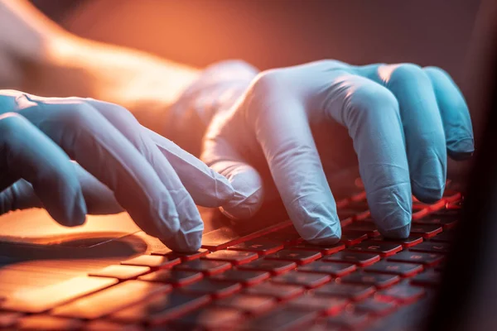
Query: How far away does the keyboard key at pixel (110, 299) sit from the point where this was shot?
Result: 25.6 cm
